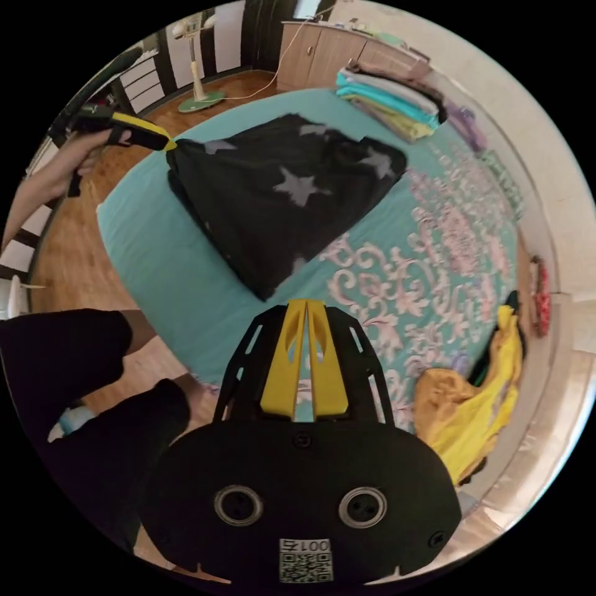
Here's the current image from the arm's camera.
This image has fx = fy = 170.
the surface at (290, 440) camera depth (inches): 1.7
less depth (the surface at (328, 375) vs the surface at (156, 329)): surface at (328, 375)
closer: the surface at (323, 393) or the surface at (334, 443): surface at (334, 443)
less depth (the surface at (327, 395) vs the surface at (258, 298)): surface at (327, 395)
